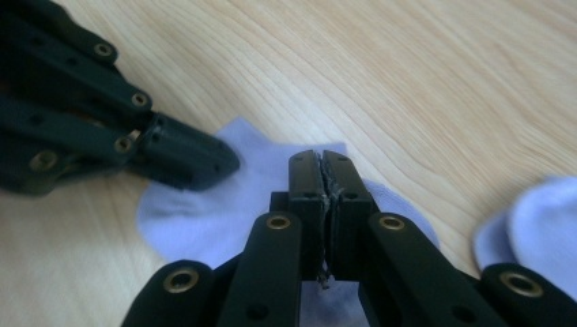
Can you tell how far the fabric seen at (x=204, y=218) is from the camera?

13.5 cm.

Measure how far the fabric seen at (x=204, y=218) and pixel (x=114, y=198) are from each other.

4.7 cm.

How far does the camera sit from pixel (x=349, y=228)?

7.3 cm.

How much farther than pixel (x=41, y=71) is pixel (x=383, y=136) from the camera?

5.9 cm.

How far back from the lens is pixel (x=114, y=198)?

14.3 cm.

From this vantage point, how far off is pixel (x=470, y=181)?

14.6 cm.

Say how far pixel (x=470, y=181) is from pixel (x=41, y=71).

18.3 cm.

